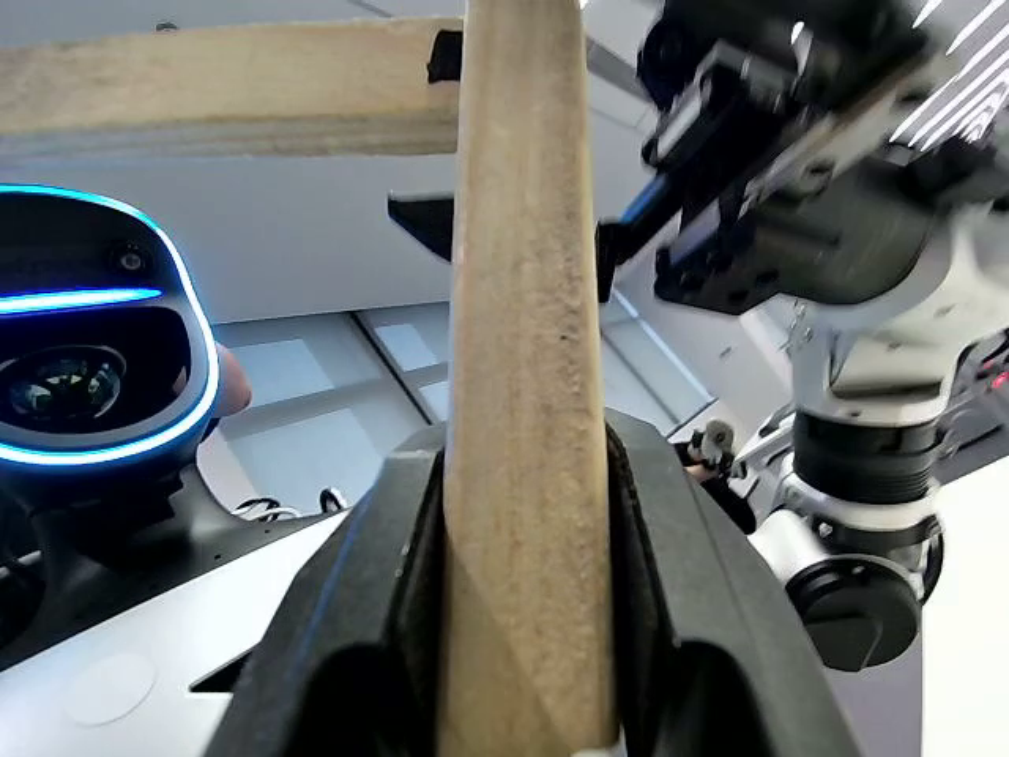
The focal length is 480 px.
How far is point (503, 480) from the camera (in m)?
0.066
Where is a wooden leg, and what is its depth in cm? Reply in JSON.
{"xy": [527, 674], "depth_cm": 6.1}
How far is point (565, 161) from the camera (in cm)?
8.1
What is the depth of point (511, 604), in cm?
6.3
